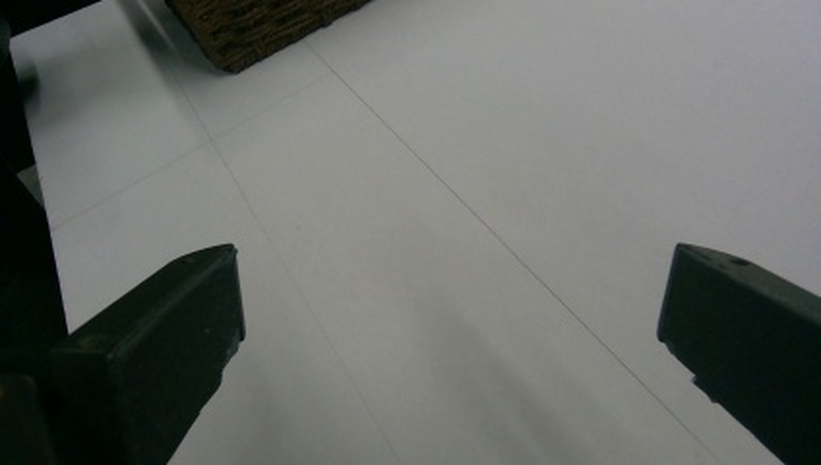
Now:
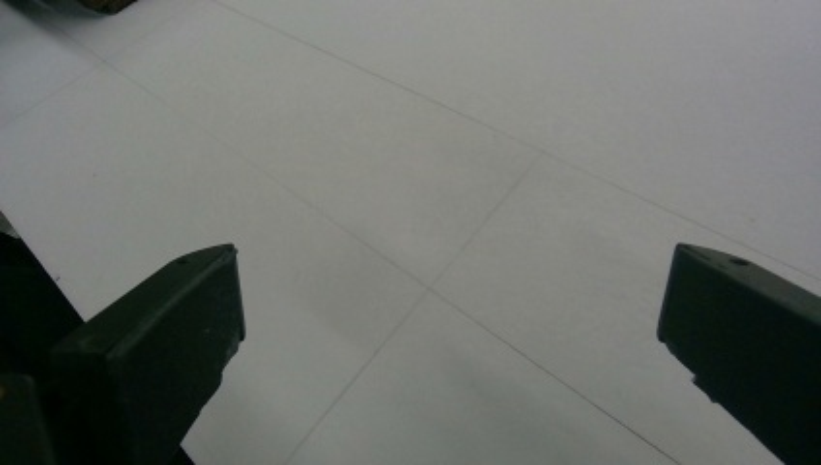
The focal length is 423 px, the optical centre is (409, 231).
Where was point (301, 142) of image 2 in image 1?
[413, 355]
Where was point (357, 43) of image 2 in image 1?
[510, 202]
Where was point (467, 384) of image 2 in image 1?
out of view
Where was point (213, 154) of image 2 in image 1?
[303, 333]
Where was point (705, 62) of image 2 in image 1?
out of view
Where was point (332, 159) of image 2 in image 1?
[449, 404]
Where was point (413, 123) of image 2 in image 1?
[572, 377]
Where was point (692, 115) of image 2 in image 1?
out of view
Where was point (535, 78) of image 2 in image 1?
hidden
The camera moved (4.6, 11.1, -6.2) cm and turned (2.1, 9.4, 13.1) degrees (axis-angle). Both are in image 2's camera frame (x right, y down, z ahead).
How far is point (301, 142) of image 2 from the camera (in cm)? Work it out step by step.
Same point in image 1: (413, 355)
Lens distortion: small
Without the rotation = (413, 355) rotated by (-2.1, -9.4, -13.1) degrees = (374, 377)
Disparity in y = 377 - 142 = 235 px
Pixels from centre = 377 - 231 = 146 px
Depth = (focal length × move down - pixels from centre × move ahead) / disparity = (423 × 11.1 - 146 × (-6.2)) / 235 = (4695.3 - (-905.2)) / 235 = 5600.5 / 235 = 23.8 cm
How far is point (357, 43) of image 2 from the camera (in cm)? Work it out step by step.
Same point in image 1: (510, 202)
Lens distortion: small
Without the rotation = (510, 202) rotated by (-2.1, -9.4, -13.1) degrees = (432, 204)
Disparity in y = 204 - 43 = 161 px
Pixels from centre = 204 - 231 = -27 px
Depth = (focal length × move down - pixels from centre × move ahead) / disparity = (423 × 11.1 - (-27) × (-6.2)) / 161 = (4695.3 - 167.4) / 161 = 4527.9 / 161 = 28.1 cm
